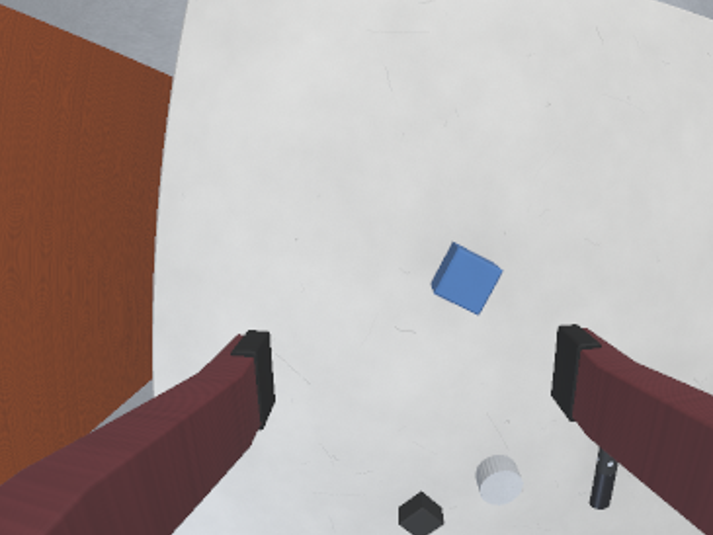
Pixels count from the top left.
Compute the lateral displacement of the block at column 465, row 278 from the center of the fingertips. Something like 31 mm right.
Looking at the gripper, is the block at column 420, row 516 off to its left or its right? Right!
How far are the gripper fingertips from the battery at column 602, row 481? I estimate 212 mm.
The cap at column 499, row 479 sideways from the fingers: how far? That's 59 mm right.
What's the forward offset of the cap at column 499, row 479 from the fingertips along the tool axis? Approx. 103 mm.
